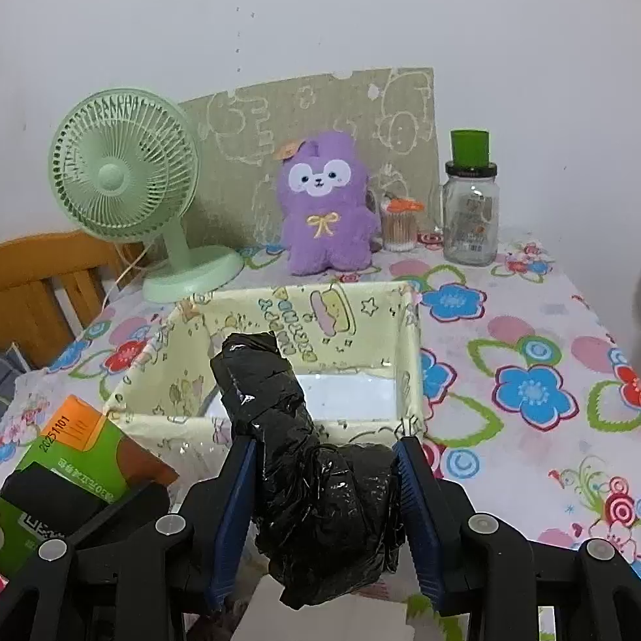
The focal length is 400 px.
Judging by the image, how wide do you think the purple plush toy is, in m?
Answer:
0.121
The flowery tablecloth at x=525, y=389 or the purple plush toy: which one is farther away from the camera?
Answer:
purple plush toy
how far apart the green desk fan at x=127, y=179 and the purple plush toy at x=325, y=205
[m]
Answer:
0.266
I'm trying to figure out if the wooden headboard or the green lid is closer to the camera. Which?
Answer:
green lid
At what distance from the camera does the green desk fan appear, in m?
Answer:
0.419
